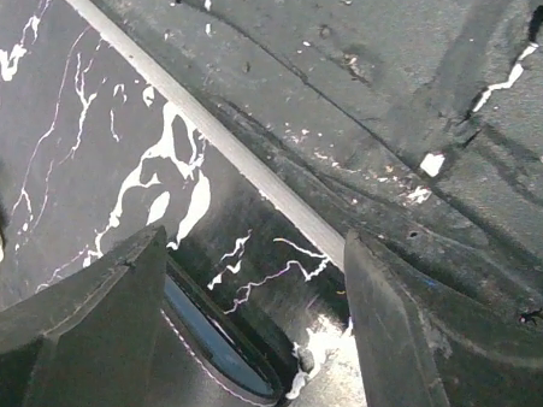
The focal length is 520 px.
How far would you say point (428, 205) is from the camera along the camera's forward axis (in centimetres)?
14.9

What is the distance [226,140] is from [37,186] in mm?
113

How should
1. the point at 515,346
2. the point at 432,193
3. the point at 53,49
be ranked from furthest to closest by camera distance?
the point at 53,49 > the point at 432,193 > the point at 515,346

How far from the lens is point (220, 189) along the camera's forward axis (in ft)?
0.577

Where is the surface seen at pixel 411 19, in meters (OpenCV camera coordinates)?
(0.037, -0.049, 0.137)

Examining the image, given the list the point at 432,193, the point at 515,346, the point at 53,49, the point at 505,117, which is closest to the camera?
the point at 515,346

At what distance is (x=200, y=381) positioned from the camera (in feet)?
0.526

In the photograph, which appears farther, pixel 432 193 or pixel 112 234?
pixel 112 234

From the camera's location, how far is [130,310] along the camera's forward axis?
10.6cm

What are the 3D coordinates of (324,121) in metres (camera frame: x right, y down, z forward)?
(0.017, -0.027, 0.167)

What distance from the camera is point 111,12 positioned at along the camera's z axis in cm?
21.0

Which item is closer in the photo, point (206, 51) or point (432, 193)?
point (432, 193)

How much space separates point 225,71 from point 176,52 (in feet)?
0.082

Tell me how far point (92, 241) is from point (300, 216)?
10.2 centimetres

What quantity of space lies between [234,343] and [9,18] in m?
0.200

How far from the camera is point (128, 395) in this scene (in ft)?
0.350

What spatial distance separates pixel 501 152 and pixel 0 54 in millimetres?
244

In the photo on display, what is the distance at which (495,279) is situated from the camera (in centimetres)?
13.8

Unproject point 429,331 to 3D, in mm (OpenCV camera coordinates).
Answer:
(23, 19, 78)

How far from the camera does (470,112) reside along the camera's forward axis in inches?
5.12

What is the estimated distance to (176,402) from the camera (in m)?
0.169

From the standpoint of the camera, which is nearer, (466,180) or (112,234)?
(466,180)

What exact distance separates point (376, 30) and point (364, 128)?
2.7 centimetres
